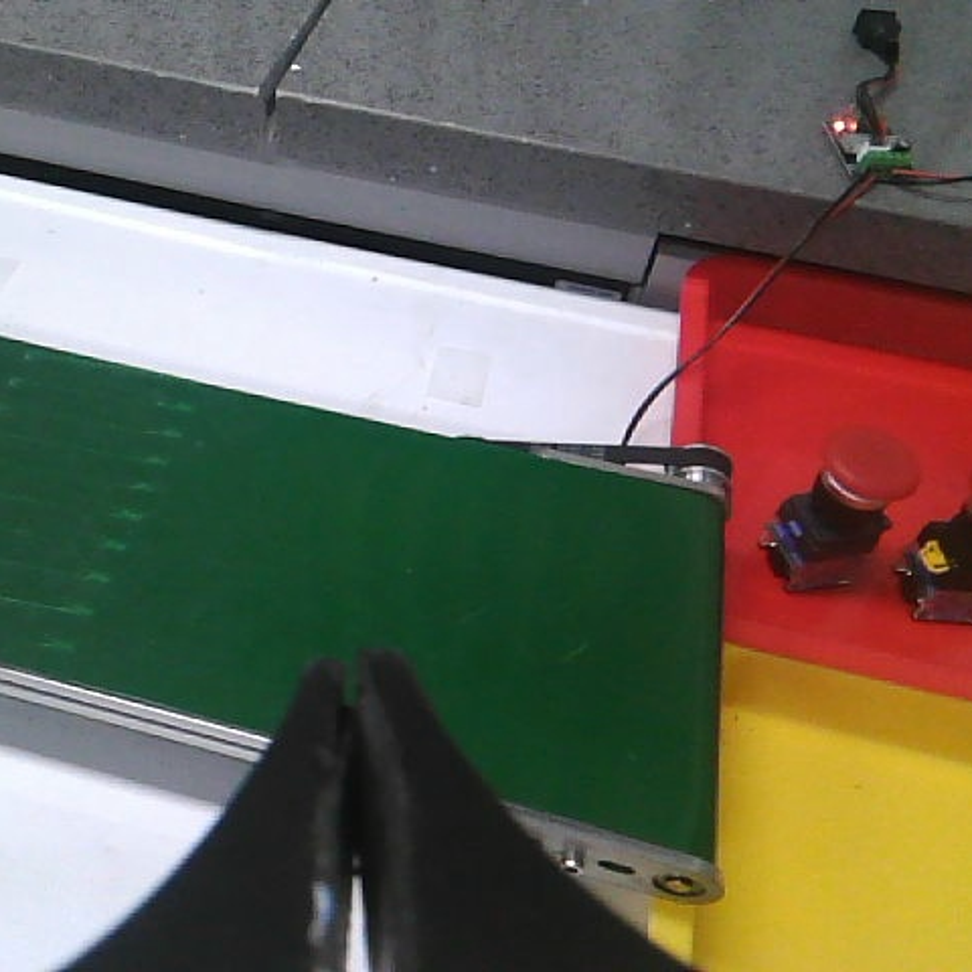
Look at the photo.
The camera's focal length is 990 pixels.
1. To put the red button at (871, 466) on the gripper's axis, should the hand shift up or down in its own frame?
Down.
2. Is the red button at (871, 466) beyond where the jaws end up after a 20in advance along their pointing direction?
Nope.
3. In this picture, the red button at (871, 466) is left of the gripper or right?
Right.
